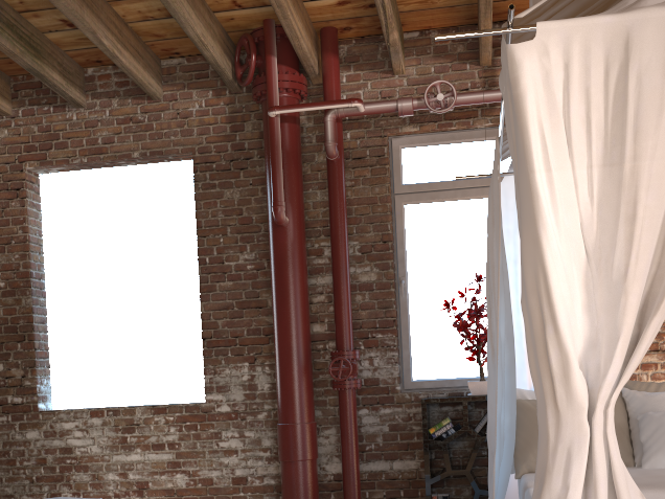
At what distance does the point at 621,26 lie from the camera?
2.91m

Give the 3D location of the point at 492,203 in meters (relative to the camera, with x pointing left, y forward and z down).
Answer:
(-0.80, 4.71, -0.23)

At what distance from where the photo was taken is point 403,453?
6.32 m

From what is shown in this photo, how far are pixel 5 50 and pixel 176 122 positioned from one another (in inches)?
51.9

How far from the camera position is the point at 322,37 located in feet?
21.4

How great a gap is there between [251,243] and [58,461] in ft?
7.12

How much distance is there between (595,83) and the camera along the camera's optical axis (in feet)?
9.61

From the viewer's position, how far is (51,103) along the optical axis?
7.05 m

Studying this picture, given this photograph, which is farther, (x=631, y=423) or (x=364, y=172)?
(x=364, y=172)

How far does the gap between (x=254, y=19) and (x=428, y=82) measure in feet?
4.11

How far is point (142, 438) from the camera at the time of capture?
21.7ft

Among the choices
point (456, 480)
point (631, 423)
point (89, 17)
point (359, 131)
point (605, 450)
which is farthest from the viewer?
point (359, 131)

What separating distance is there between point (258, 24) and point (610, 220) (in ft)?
13.2

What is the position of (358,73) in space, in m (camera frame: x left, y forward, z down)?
(-0.17, 6.69, -1.21)

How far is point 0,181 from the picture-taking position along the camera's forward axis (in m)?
7.04

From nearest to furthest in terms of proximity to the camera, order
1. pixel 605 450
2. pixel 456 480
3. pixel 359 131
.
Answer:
pixel 605 450
pixel 456 480
pixel 359 131

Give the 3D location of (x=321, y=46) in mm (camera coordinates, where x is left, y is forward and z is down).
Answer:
(82, 6528, -1356)

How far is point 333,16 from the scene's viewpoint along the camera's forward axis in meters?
6.36

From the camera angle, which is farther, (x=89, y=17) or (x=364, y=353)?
(x=364, y=353)

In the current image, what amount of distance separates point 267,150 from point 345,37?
984mm

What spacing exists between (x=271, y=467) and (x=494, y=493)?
2546 millimetres

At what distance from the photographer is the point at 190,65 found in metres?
6.90

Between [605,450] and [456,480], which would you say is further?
[456,480]
